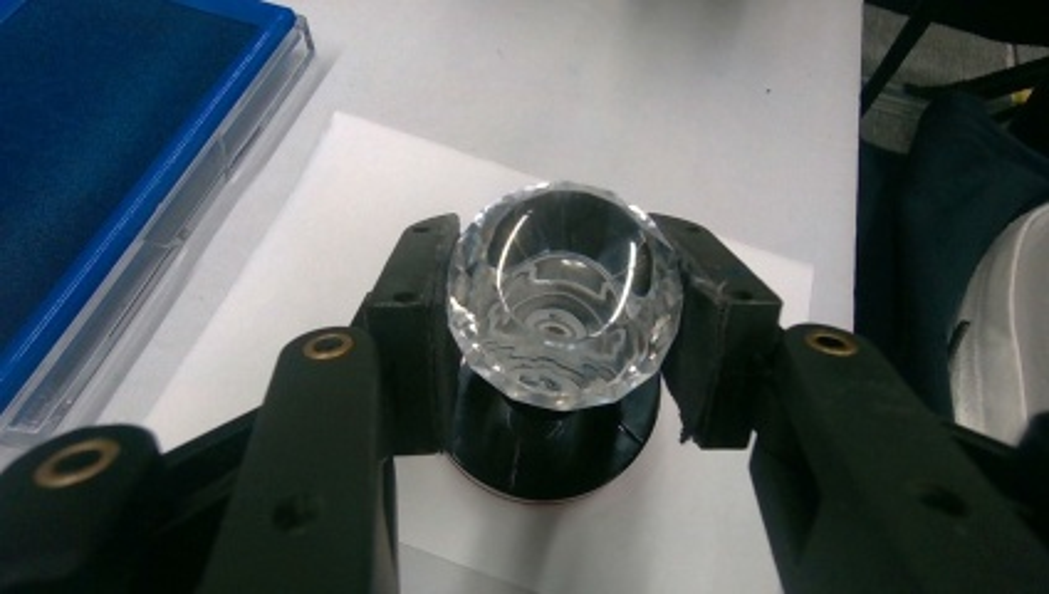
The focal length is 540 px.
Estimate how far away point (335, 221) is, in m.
0.151
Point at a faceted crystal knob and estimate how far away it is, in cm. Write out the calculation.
Pixel: (562, 271)
Opposite edges: (451, 297), (681, 297)
Apparent size = 681 - 451 = 230 px
True size ≈ 3.8 cm
Distance from the camera = focal length * true size / apparent size = 540 * 3.8 / 230 = 8.9 cm
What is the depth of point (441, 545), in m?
0.118
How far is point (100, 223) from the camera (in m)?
0.129
